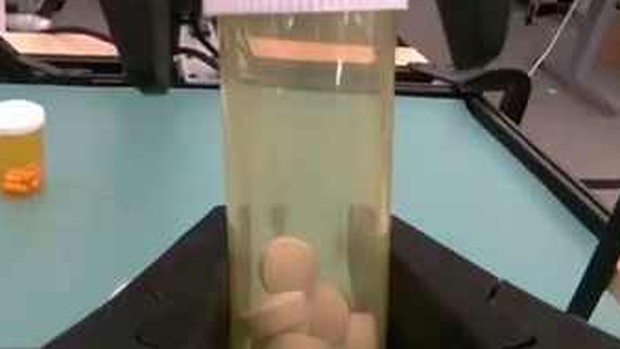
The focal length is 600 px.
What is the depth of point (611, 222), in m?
0.229
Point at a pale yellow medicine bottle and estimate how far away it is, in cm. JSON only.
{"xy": [310, 196], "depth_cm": 7.5}
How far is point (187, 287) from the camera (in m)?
0.072
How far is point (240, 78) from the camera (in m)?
0.075
